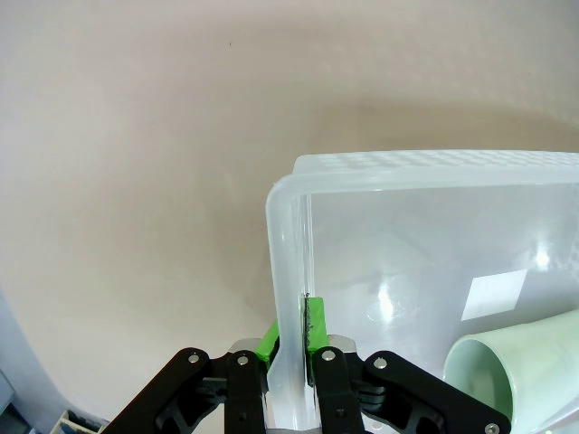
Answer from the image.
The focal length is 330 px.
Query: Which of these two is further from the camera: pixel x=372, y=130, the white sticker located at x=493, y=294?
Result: white sticker located at x=493, y=294
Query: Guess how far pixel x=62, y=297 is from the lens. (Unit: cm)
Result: 26.9
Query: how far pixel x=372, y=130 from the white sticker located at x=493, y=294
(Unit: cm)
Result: 15.1
